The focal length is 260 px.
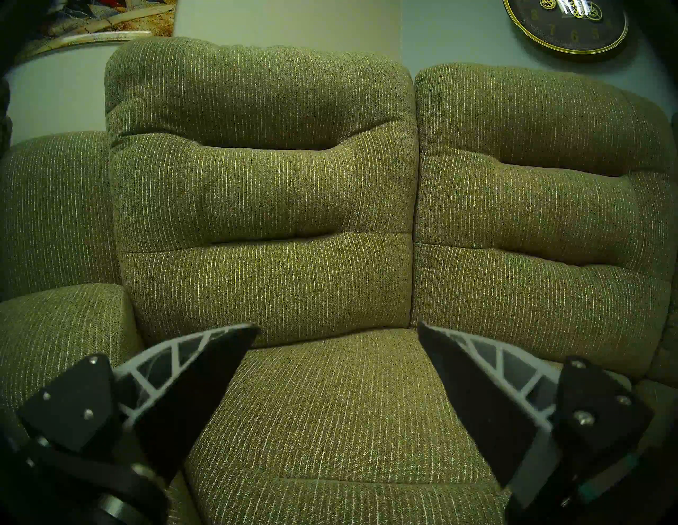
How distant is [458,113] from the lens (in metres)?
0.53

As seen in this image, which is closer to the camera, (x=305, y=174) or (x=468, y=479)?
(x=468, y=479)

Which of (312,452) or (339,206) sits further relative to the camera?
(339,206)

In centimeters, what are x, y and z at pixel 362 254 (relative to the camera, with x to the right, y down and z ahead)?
(5.7, -0.7, 53.0)

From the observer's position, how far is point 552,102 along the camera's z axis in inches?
17.70

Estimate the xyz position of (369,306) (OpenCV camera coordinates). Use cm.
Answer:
(7.2, 10.3, 54.0)

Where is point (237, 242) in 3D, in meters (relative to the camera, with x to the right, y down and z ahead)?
(-0.196, -0.031, 0.508)

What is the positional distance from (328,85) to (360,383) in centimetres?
57.4

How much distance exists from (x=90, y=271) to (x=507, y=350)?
661 mm

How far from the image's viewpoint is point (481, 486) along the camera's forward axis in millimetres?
218

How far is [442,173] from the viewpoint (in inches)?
21.75

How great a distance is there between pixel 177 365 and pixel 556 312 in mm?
609

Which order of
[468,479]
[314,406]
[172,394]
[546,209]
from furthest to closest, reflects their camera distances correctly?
1. [546,209]
2. [314,406]
3. [468,479]
4. [172,394]

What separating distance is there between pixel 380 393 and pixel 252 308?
0.26 m

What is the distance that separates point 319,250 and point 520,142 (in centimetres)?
50.0

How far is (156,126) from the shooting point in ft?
1.42

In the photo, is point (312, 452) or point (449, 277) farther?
point (449, 277)

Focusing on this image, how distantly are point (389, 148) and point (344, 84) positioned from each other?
169mm

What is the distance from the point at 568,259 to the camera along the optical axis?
0.48 metres

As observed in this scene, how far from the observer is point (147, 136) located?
0.43m

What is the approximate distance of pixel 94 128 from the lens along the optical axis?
2.011 ft

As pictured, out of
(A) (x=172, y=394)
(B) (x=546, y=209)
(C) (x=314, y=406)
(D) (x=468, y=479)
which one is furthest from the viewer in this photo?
(B) (x=546, y=209)

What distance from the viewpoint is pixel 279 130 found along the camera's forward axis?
0.53 meters
